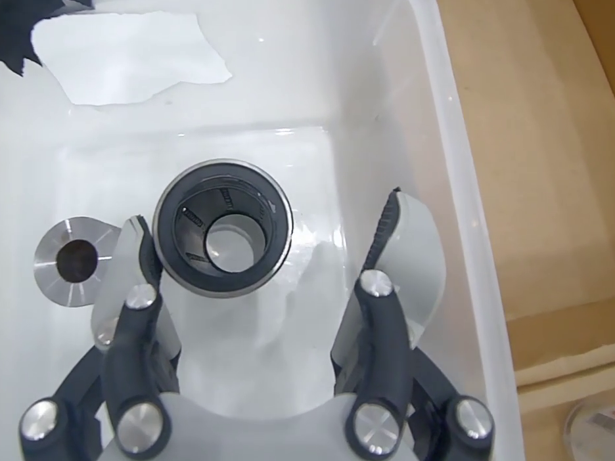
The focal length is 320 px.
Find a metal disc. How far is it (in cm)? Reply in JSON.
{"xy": [71, 264], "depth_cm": 13.5}
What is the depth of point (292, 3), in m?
0.11
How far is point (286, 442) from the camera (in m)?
0.06
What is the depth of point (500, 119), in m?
0.20
